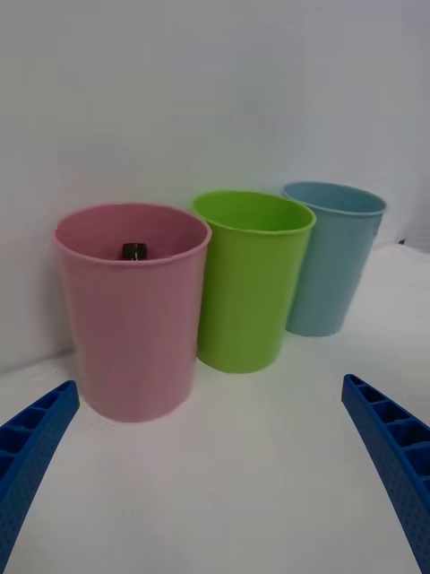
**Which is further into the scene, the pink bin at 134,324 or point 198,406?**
Point 198,406 is the more distant one.

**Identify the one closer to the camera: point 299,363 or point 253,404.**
Point 253,404 is closest.

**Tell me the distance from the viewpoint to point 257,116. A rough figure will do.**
505 mm or so.

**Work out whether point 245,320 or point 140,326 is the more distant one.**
Point 245,320.

